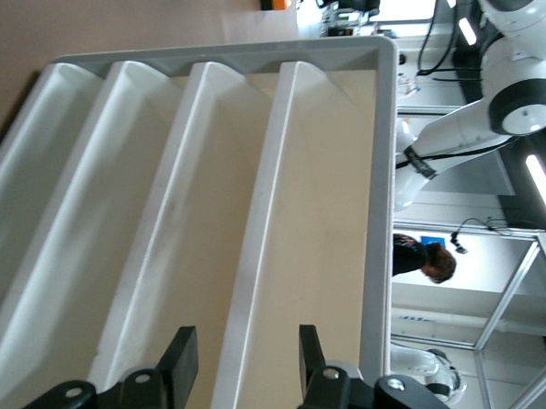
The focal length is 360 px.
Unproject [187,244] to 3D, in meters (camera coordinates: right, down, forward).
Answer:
(-0.055, 0.026, 0.228)

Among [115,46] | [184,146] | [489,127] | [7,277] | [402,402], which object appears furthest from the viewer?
[489,127]

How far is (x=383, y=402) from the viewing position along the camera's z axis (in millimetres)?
103

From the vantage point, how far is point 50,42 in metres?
0.310

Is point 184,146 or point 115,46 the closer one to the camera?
point 184,146

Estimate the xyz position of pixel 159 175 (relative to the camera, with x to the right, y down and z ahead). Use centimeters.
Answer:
(-7.1, -1.8, 22.2)

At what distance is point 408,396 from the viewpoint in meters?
0.100

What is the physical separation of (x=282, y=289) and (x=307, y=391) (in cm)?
10.2

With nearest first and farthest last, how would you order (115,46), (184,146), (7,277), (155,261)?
(155,261) < (184,146) < (7,277) < (115,46)

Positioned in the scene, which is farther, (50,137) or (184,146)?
(50,137)

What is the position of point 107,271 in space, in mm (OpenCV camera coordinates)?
(-123, 50, 262)

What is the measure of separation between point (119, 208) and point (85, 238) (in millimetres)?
38

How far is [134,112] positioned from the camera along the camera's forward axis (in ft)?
0.943

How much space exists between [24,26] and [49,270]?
0.207m

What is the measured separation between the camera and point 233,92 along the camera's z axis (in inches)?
10.50

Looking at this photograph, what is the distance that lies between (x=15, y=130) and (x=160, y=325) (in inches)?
7.56

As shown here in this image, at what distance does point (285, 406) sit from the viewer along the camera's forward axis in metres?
0.193

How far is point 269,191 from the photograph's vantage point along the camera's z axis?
202 mm

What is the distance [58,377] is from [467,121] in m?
0.666

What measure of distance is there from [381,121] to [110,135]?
0.193 meters

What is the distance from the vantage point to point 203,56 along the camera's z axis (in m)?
0.266

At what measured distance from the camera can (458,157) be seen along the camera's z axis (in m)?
0.661

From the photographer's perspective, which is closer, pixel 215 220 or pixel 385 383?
pixel 385 383
